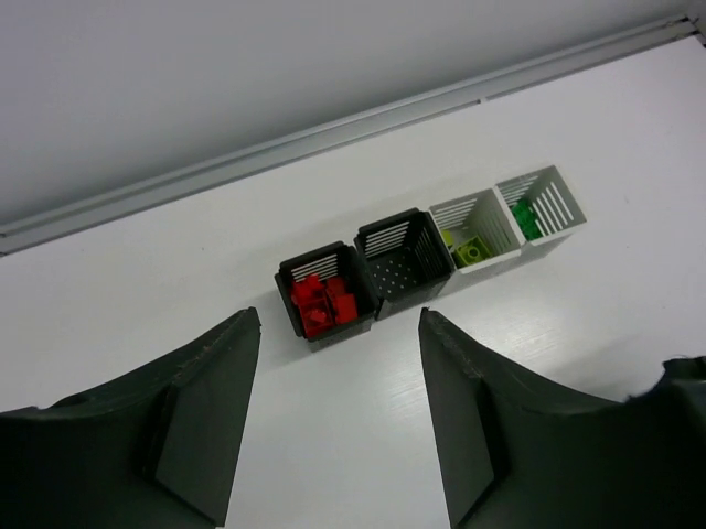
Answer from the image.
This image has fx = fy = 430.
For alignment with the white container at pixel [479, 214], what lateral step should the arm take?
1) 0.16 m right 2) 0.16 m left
1
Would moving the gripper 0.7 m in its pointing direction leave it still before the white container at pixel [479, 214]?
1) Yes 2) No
2
